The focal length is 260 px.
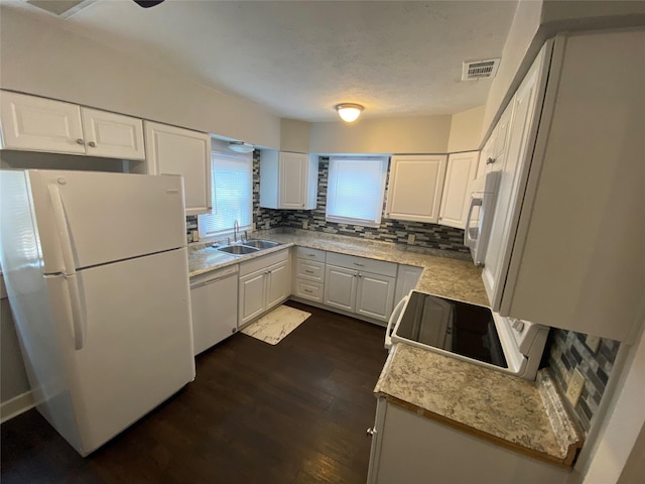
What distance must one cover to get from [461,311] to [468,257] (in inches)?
57.8

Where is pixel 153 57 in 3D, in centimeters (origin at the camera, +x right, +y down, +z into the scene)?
(-115, -125, 179)

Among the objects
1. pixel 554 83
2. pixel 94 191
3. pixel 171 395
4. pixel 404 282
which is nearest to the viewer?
pixel 554 83

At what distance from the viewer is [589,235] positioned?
2.27ft

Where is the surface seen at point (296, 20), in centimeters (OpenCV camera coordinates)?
(-13, -110, 131)

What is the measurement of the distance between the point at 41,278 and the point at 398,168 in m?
3.07

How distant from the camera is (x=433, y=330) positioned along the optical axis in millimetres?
1535

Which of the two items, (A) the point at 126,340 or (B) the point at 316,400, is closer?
(A) the point at 126,340

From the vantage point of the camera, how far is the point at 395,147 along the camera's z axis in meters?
3.03

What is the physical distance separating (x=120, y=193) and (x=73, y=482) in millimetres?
1615

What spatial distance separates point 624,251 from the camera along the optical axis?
0.67 m

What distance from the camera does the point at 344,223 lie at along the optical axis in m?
3.79

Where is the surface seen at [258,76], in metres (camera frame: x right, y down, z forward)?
(-0.49, -1.28, 2.03)

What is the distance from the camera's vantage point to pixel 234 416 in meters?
1.89

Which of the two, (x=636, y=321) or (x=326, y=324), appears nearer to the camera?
(x=636, y=321)

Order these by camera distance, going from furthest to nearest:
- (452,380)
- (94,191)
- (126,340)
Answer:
(126,340) → (94,191) → (452,380)

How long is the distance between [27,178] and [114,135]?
29.0 inches

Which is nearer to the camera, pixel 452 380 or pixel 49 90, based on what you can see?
pixel 452 380

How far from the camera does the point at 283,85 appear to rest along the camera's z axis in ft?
7.14

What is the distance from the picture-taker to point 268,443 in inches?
67.6

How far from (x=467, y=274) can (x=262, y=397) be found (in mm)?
2143

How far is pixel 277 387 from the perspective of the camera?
217cm

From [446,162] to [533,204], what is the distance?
93.1 inches
